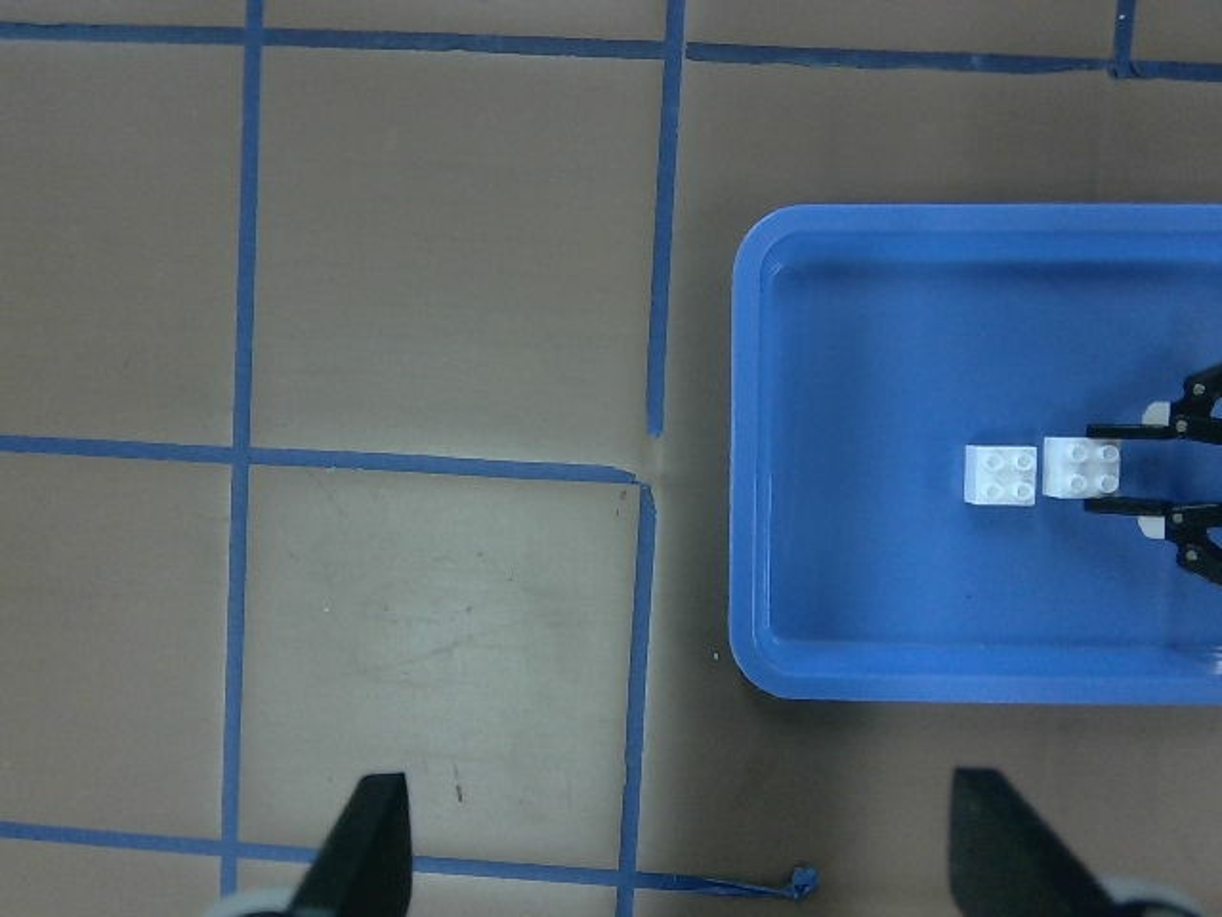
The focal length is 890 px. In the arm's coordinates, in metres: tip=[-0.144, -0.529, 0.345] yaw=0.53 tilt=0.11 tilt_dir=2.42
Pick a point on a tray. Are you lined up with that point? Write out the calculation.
Tray: pixel (955, 679)
Where the gripper would land: (663, 552)
Gap right in the image: about 0.156 m
Gap up in the image: about -0.068 m
Image right, in the arm's axes = (cos(yaw), sin(yaw)) = (cos(0.53), sin(0.53)) = (0.863, 0.506)
Image up, in the arm's axes = (-sin(yaw), cos(yaw)) = (-0.506, 0.863)
Move = gap right * image right + gap up * image up = 0.156 * (0.863, 0.506) + (-0.068) * (-0.506, 0.863) = (0.169, 0.020) m
Target = tip + move = (-0.144, -0.529) + (0.169, 0.020) = (0.025, -0.509) m
Distance to move = sqrt(0.169^2 + 0.020^2) = 0.170 m
Lined up (within 0.02 m)? 0.170 >= 0.02, so no
